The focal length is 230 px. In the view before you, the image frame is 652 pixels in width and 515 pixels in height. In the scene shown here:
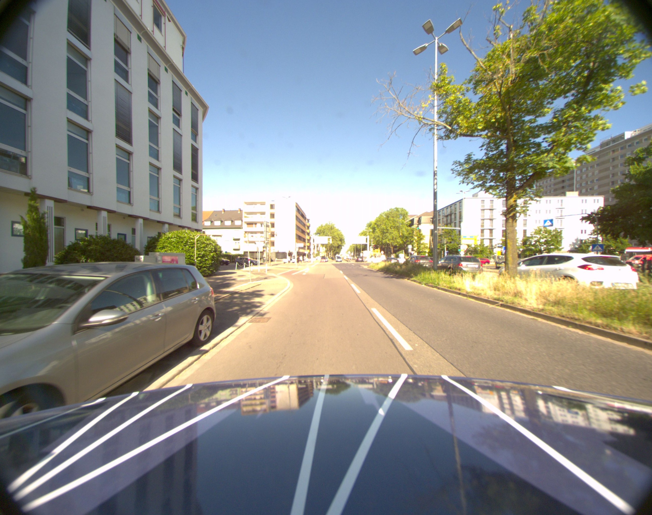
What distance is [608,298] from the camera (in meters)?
4.88

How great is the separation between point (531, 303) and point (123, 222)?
20.9 metres

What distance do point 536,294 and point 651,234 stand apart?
119ft

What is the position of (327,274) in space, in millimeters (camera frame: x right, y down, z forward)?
(-11, 1330, 20927)

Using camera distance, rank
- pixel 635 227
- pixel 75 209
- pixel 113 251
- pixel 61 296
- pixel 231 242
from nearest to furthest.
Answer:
1. pixel 61 296
2. pixel 113 251
3. pixel 75 209
4. pixel 635 227
5. pixel 231 242

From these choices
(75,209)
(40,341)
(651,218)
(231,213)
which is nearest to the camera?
(40,341)

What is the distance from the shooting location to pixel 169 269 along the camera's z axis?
10.4 m

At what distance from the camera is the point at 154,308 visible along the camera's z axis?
302cm

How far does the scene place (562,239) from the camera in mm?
63371

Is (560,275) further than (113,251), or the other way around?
(113,251)

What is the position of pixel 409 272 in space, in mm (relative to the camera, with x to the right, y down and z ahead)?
(5551, 821, 15431)

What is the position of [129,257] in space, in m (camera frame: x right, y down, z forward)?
(-8.06, -0.08, 9.31)

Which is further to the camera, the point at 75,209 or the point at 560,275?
the point at 75,209

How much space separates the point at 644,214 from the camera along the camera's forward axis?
2528 centimetres

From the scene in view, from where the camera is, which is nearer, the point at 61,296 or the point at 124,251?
the point at 61,296

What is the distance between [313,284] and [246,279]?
17.2ft

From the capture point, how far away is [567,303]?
5.28 m

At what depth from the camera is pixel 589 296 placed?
551cm

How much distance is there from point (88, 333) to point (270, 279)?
15.4m

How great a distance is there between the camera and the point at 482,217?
211 ft

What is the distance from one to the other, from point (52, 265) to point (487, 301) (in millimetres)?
15329

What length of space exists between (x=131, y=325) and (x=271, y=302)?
20.2 ft

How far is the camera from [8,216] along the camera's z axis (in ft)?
31.1
